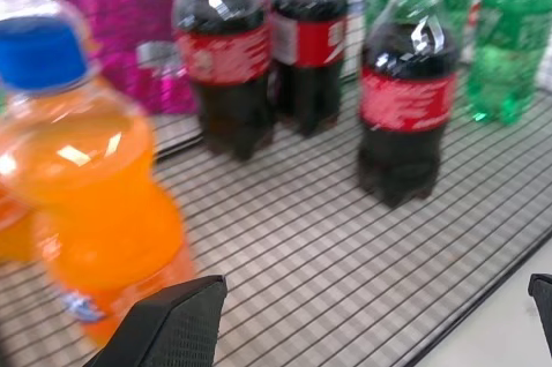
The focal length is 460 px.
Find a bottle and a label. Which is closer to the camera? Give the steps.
Bottle: pixel (72, 144), depth ≈ 16.1 cm
Label: pixel (395, 104), depth ≈ 26.8 cm
Compare the depths: 16.1 < 26.8
Answer: bottle
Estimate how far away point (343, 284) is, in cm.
28.3
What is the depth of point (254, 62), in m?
0.312
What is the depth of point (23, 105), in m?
0.151
